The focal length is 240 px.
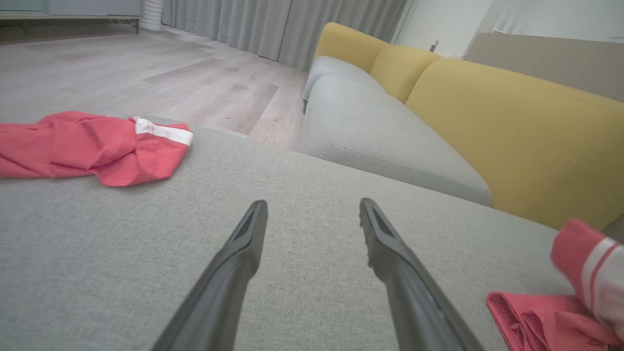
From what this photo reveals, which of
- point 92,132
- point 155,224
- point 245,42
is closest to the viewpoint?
point 155,224

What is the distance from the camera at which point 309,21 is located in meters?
3.163

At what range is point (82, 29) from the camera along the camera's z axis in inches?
73.81

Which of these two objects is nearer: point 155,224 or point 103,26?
point 155,224

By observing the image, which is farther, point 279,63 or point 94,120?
point 279,63

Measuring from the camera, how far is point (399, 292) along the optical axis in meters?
0.069

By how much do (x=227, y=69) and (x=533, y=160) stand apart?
2.315 metres

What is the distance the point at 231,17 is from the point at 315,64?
1.901 m

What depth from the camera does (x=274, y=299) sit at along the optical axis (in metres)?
0.183

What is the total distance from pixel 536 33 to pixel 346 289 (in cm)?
201.4

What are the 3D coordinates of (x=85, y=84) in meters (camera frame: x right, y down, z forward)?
(-1.146, -0.517, 1.150)

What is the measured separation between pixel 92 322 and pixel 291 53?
380.3cm

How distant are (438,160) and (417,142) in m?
0.089

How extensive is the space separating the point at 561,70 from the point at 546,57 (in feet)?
0.443

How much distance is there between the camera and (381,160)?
63.1cm

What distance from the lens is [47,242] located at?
0.168 m

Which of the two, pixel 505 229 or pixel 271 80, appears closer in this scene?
pixel 505 229

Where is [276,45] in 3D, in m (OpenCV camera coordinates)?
(-0.501, -1.978, 3.319)

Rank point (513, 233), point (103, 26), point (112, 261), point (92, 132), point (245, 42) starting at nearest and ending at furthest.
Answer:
point (112, 261)
point (92, 132)
point (513, 233)
point (103, 26)
point (245, 42)

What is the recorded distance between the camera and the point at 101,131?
0.247 meters

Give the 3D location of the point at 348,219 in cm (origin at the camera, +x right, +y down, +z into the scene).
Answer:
(4.4, 4.0, 28.7)

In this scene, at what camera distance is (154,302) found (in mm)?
158

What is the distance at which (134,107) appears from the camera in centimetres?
111.8
